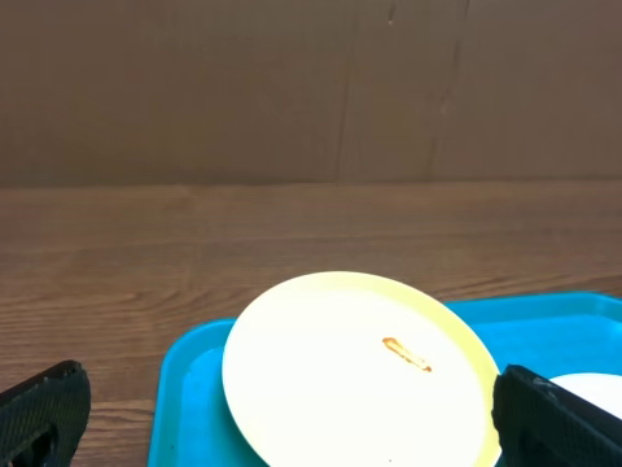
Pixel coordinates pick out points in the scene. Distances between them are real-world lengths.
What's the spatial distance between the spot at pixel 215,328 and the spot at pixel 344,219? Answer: Straight line: 24.9 cm.
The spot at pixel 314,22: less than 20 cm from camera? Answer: No.
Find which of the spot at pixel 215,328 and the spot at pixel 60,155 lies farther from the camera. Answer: The spot at pixel 60,155 is the farther one.
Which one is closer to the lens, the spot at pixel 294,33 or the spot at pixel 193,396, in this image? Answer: The spot at pixel 193,396 is closest.
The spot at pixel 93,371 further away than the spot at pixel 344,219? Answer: No.
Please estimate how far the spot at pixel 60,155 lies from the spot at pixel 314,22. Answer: approx 38.6 cm
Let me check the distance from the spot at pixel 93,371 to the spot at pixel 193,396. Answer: approx 8.0 cm
